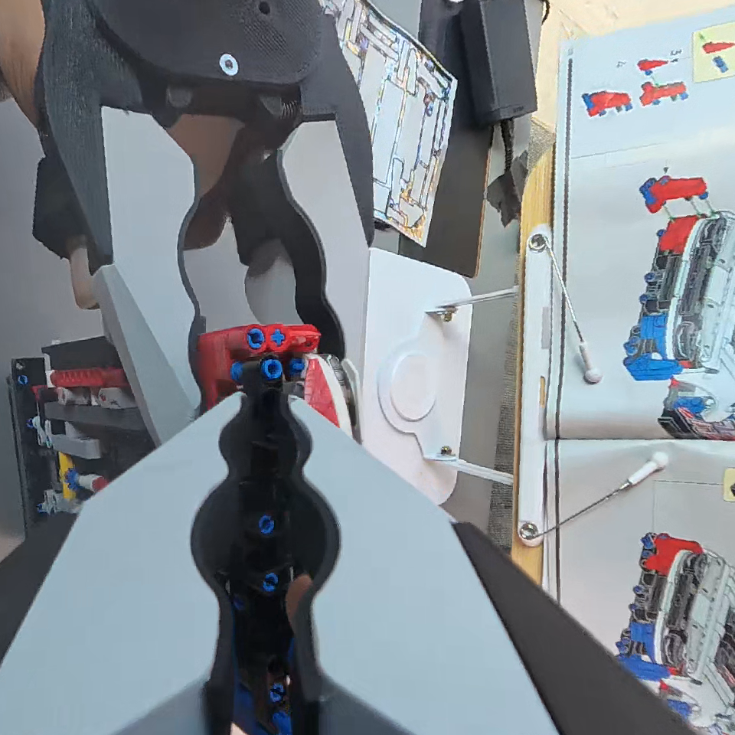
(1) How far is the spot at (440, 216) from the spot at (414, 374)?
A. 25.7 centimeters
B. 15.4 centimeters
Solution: B
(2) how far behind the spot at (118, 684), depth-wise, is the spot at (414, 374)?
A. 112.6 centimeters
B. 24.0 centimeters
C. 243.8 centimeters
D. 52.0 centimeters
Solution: D
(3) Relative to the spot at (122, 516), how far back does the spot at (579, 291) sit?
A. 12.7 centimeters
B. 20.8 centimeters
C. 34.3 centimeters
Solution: C
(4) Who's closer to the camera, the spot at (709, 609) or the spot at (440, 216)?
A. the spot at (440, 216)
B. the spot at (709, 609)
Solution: B
